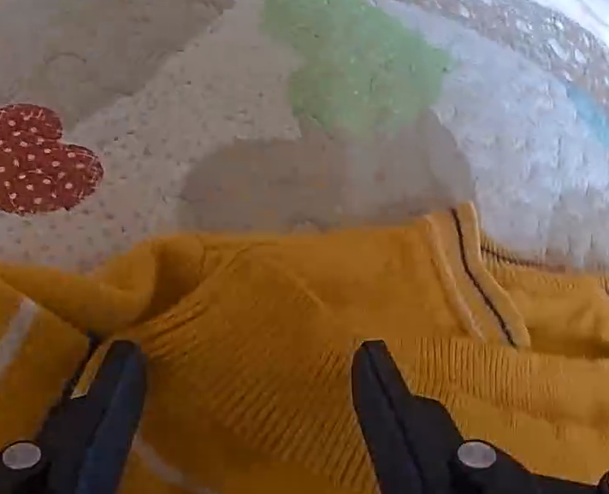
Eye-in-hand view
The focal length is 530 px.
Compare pixel (x=353, y=139) with pixel (x=410, y=260): which one is closer to the camera?
Pixel (x=410, y=260).

Distance from camera: which is greater, pixel (x=428, y=179) or pixel (x=445, y=469)?
Pixel (x=428, y=179).

Let me check the distance from pixel (x=315, y=217) to pixel (x=495, y=300).
2.7 inches.

Is pixel (x=601, y=122) farther from the camera than pixel (x=495, y=300), or is it the other way around?
Pixel (x=601, y=122).

I want to know how far pixel (x=315, y=217) is from the camera.
6.9 inches.

Say how far pixel (x=601, y=122) is from pixel (x=410, y=260).
8.3 inches.

Please give distance of pixel (x=445, y=469) from pixel (x=353, y=139).
5.5 inches.

